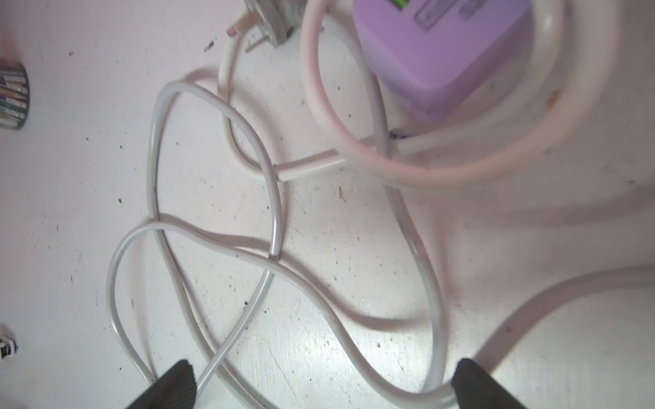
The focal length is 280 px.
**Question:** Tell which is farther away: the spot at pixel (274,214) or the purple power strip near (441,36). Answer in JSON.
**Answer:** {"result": "spot at pixel (274,214)"}

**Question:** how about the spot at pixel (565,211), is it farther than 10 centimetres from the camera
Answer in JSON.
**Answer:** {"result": true}

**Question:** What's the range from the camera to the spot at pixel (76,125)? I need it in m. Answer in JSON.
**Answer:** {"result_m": 0.303}

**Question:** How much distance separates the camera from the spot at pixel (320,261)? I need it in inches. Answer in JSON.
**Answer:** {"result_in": 7.0}

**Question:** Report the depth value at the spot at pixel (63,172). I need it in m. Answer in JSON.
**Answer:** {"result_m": 0.319}

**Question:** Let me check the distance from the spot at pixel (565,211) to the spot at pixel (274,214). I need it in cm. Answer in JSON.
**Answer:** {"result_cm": 15.5}

